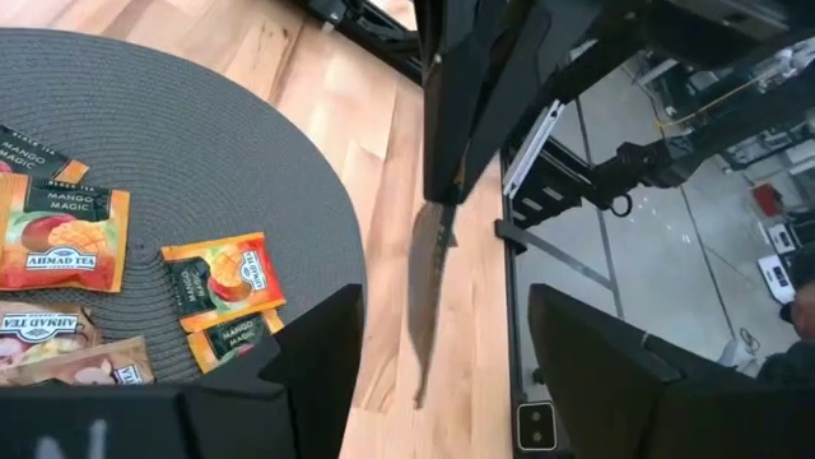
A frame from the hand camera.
Input: Does the partly cut-off sachet at (38, 156) fall inside the left half of the frame?
1. yes
2. no
Output: 1. yes
Input: Printing this photo line by line beginning at the top, would the partly cut-off sachet at (38, 156) start printing later than the pale sachet at (45, 335)?
1. no
2. yes
Output: 1. no
